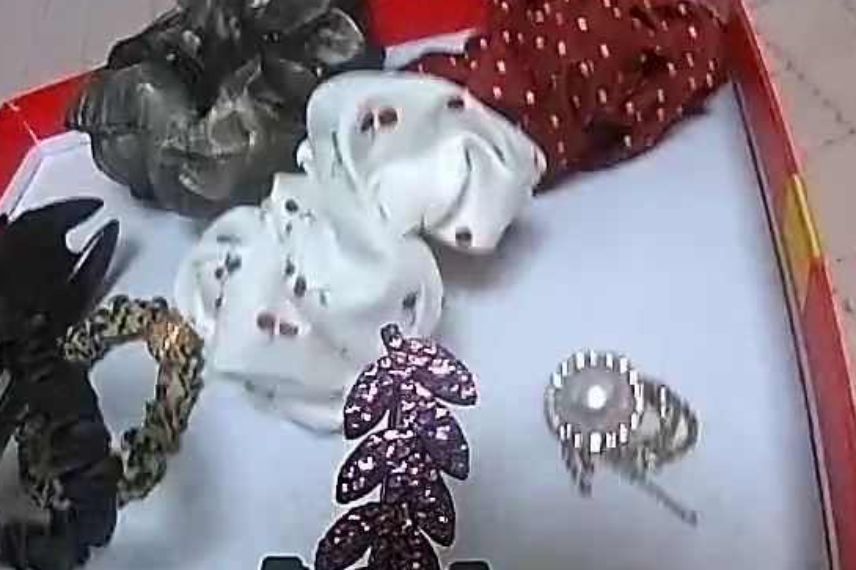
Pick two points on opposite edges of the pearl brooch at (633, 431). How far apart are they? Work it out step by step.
Real span ~ 3.2 cm
Opposite edges: (543, 405), (694, 449)
Span in the image = sqrt((694 - 543)**2 + (449 - 405)**2) = 157 px
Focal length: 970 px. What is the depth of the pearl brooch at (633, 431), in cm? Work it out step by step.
Distance from the camera = focal length * real span / span in the image = 970 * 3.2 / 157 = 19.8 cm
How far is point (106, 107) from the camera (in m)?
0.26
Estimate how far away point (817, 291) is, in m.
0.17
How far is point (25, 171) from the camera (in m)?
0.36
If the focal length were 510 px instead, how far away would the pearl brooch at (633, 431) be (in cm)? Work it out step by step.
Distance from the camera = focal length * real span / span in the image = 510 * 3.2 / 157 = 10.4 cm
